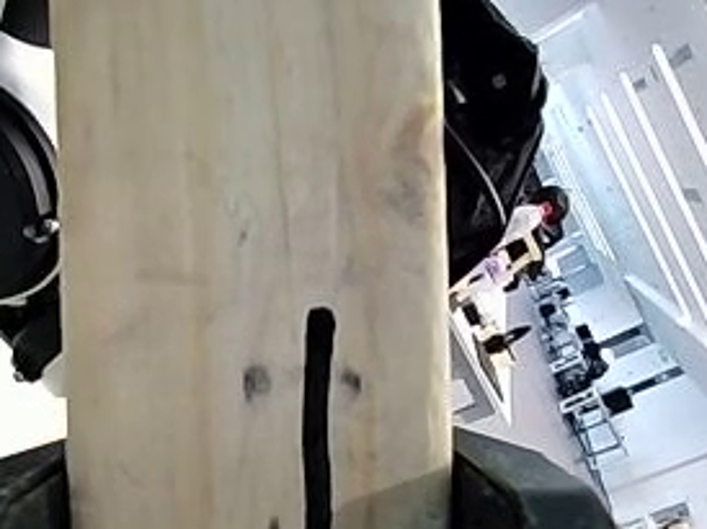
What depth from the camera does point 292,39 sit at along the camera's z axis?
83 mm

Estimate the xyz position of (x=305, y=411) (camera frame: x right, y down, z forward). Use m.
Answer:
(-0.004, 0.014, 0.075)

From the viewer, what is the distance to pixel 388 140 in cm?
8.2

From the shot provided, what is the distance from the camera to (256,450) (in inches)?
2.92

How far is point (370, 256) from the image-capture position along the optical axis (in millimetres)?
79

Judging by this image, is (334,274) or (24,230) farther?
(24,230)

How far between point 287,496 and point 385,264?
0.97 inches

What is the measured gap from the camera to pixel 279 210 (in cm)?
8.0

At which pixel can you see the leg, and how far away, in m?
(259, 143), 0.081 m

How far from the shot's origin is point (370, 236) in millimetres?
80

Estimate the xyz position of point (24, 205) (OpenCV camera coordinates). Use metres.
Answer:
(-0.099, -0.019, 0.233)

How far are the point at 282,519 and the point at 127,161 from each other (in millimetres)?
39

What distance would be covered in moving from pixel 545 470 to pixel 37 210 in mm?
197

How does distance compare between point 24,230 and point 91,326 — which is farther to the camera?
point 24,230

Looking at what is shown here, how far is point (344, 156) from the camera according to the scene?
3.19 inches

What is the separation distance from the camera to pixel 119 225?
7.8cm

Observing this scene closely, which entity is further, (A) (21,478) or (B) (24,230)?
(B) (24,230)

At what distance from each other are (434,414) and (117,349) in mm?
32
